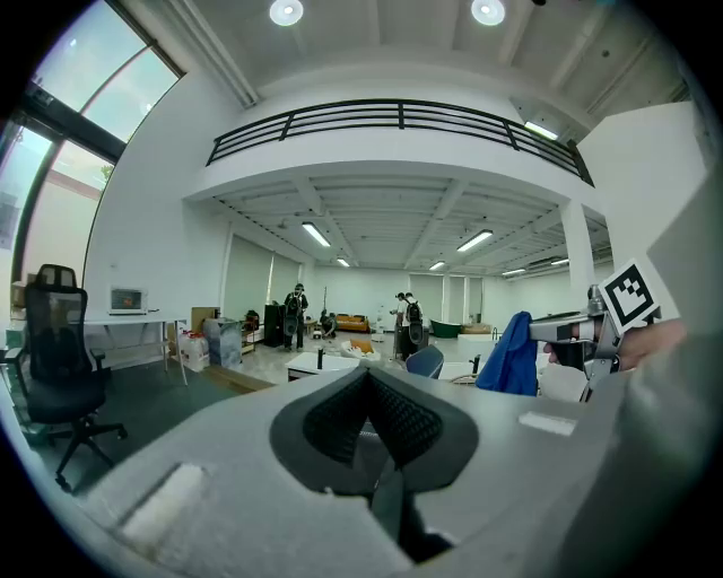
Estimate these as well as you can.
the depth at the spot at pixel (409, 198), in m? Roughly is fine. It's roughly 2.28 m from the lens.
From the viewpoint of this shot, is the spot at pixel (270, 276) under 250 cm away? No
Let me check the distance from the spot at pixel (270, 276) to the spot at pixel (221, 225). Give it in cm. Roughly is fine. I get 203 cm.
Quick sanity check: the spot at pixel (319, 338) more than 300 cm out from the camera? Yes
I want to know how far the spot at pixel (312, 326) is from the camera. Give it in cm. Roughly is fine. Approximately 548 cm.
